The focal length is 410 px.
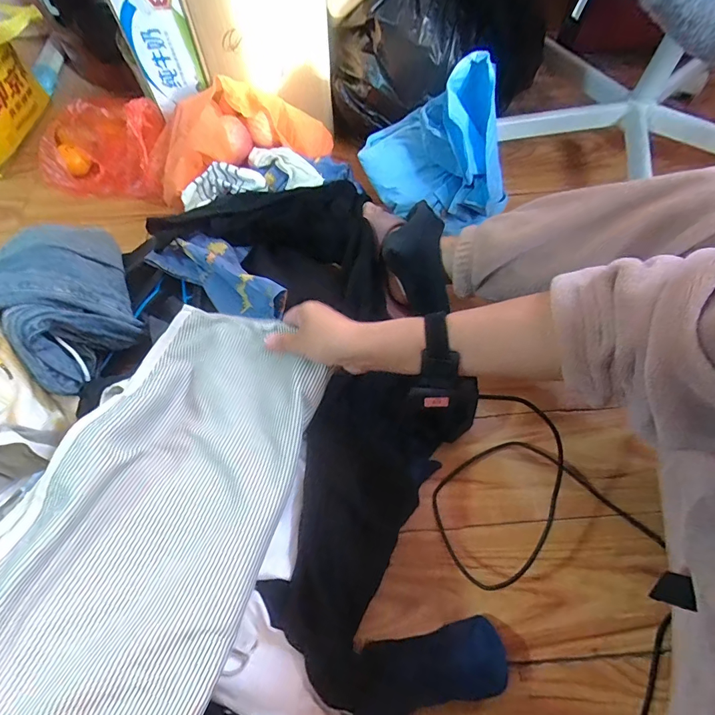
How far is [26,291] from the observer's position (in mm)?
482

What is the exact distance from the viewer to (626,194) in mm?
426

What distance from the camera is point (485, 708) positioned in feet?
1.494

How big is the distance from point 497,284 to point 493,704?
1.620 ft

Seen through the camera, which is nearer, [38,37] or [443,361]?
[443,361]

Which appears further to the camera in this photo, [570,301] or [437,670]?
[437,670]

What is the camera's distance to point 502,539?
21.18 inches

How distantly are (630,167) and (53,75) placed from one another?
1.377m

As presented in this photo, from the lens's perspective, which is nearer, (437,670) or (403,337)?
(403,337)

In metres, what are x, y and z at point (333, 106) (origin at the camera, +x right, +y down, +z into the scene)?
(-0.049, -0.518, 0.849)

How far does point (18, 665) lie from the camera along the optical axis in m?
0.289

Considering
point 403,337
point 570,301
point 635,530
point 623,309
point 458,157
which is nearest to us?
point 623,309

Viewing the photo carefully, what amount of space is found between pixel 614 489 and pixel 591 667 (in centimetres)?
21.6

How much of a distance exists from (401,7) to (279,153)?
0.979 feet

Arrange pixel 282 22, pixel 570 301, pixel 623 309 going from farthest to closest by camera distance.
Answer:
1. pixel 282 22
2. pixel 570 301
3. pixel 623 309

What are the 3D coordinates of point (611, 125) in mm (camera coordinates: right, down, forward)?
(497, -455, 806)

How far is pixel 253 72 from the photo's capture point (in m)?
1.046

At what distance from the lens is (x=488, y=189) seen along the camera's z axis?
695mm

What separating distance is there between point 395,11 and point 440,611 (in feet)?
2.906

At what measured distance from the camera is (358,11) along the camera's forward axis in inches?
27.68

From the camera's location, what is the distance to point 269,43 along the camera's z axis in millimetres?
946

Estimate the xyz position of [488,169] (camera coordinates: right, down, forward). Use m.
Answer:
(0.214, -0.307, 0.672)

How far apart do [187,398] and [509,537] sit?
1.435 feet
